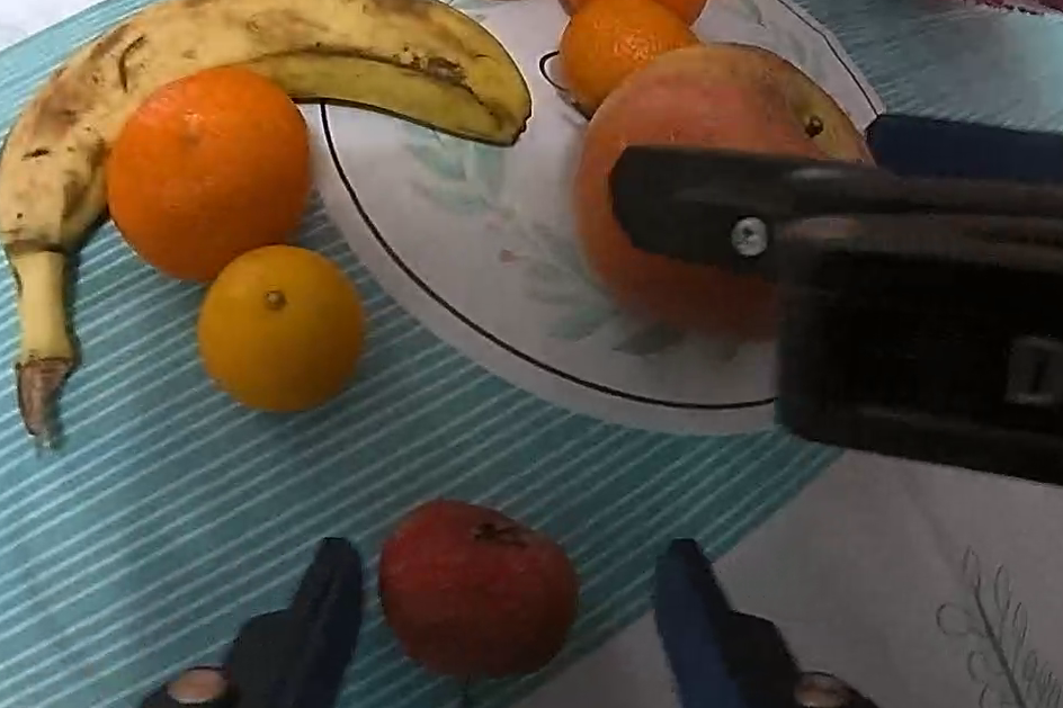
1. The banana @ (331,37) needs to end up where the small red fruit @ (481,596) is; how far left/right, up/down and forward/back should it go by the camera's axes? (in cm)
right by 3.7, then down by 11.7, then back by 3.6
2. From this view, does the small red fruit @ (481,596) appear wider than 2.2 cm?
yes
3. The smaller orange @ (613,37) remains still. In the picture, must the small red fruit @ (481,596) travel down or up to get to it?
up
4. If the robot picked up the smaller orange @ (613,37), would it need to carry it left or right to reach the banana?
left
